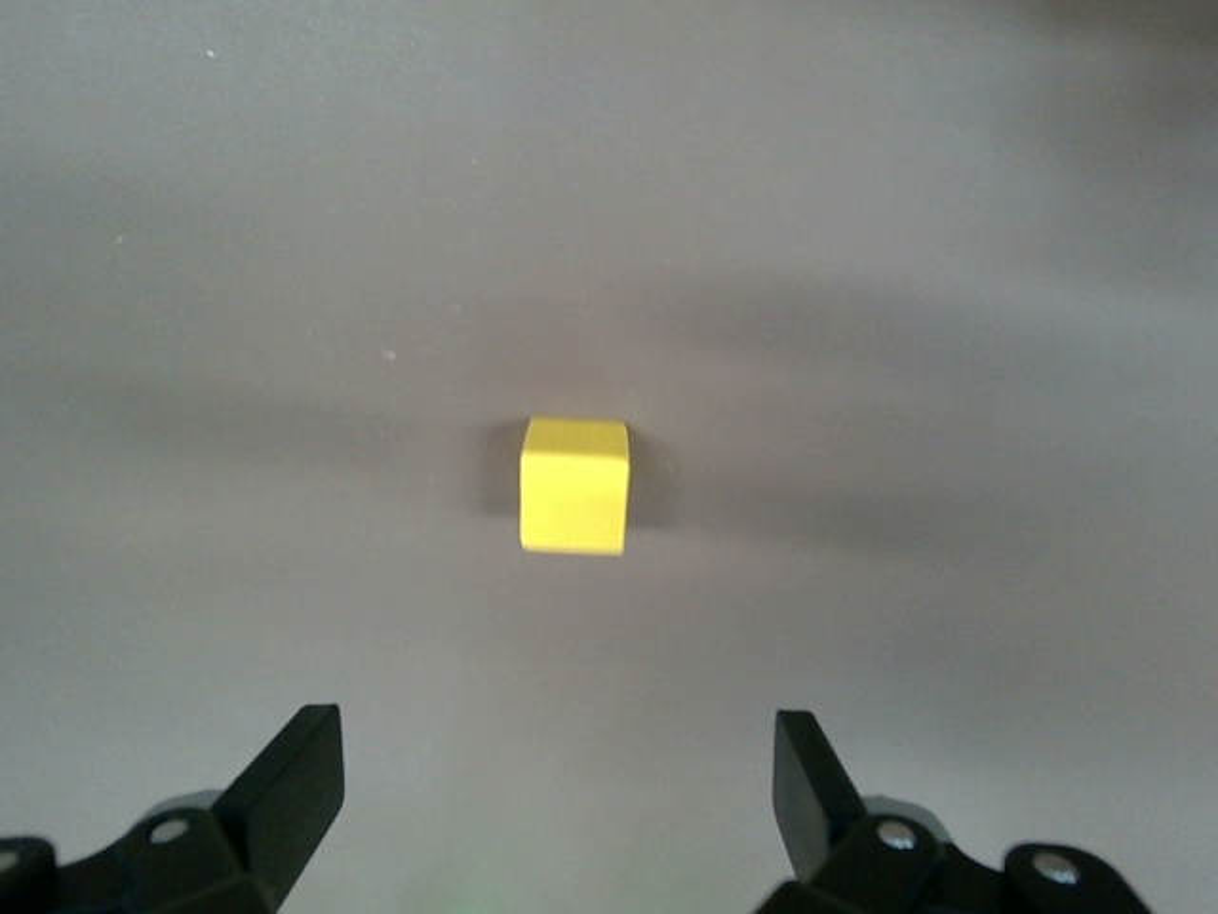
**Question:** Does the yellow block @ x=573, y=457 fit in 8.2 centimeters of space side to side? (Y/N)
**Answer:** Y

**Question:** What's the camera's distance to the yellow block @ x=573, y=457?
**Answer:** 338 millimeters

